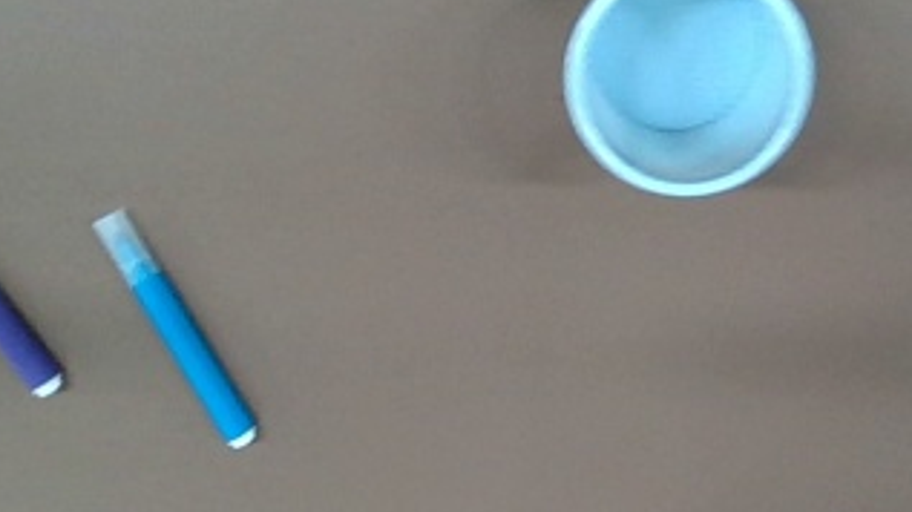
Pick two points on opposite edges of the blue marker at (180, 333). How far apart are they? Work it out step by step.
True span ≈ 13.3 cm
Opposite edges: (109, 216), (248, 445)
Apparent span = √((248 - 109)² + (445 - 216)²) = 268 px
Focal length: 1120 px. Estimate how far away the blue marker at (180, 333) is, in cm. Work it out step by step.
Distance = focal length · true span / apparent span = 1120 · 13.3 / 268 = 55.6 cm
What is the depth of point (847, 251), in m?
0.541
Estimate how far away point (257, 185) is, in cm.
53.1
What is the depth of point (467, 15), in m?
0.502
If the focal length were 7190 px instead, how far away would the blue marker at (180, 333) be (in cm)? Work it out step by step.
Distance = focal length · true span / apparent span = 7190 · 13.3 / 268 = 356.8 cm
